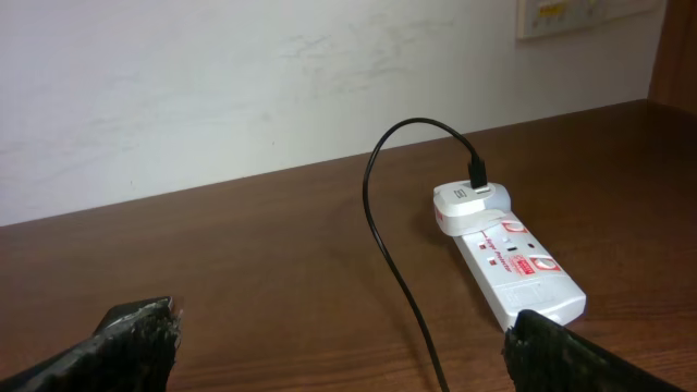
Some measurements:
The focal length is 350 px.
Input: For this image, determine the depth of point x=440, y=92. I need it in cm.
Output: Around 59.0 centimeters
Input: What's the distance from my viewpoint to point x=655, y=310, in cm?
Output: Around 26.8 centimeters
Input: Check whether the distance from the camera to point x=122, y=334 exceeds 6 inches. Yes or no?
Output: No
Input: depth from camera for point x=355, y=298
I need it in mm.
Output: Around 335 millimeters
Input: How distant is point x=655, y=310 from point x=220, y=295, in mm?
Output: Around 385 millimeters
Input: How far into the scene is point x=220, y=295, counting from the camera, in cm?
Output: Around 37.4 centimeters
